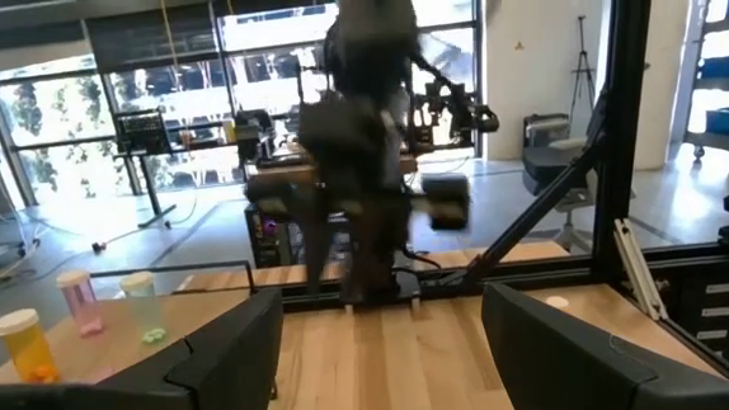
In this image, is the white cap located at (24, 317) less than 50 cm from the tips of the fingers? (Y/N)

Y

How far is the pink bottle located at (75, 279) from the end effector fingertips?

37.0 cm

